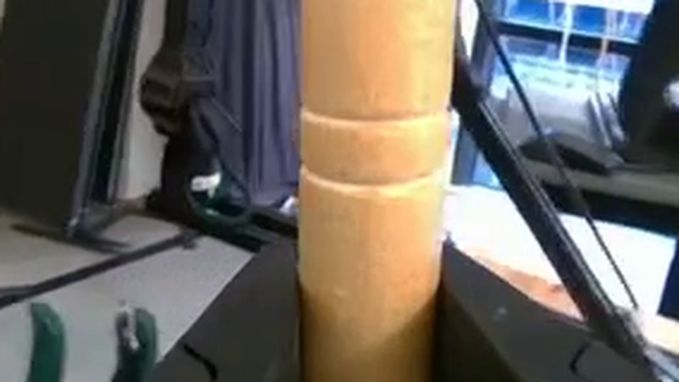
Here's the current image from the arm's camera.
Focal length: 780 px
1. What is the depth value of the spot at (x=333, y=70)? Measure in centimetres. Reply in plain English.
The camera is separated from the spot at (x=333, y=70) by 8.3 cm.
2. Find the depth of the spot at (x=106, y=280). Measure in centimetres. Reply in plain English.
The range from the camera to the spot at (x=106, y=280) is 245.6 cm.
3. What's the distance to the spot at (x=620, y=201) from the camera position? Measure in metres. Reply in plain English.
The spot at (x=620, y=201) appears at a camera distance of 0.944 m.
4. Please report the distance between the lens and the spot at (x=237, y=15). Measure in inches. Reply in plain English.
The distance from the camera to the spot at (x=237, y=15) is 111.4 in.
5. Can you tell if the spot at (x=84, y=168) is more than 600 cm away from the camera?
Nope.
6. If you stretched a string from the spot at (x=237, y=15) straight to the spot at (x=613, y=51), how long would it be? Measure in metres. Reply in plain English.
The distance separating the spot at (x=237, y=15) and the spot at (x=613, y=51) is roughly 1.711 m.
